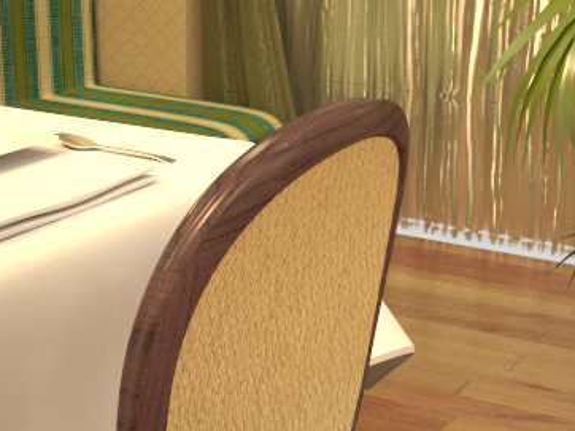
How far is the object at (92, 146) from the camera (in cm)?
177.1
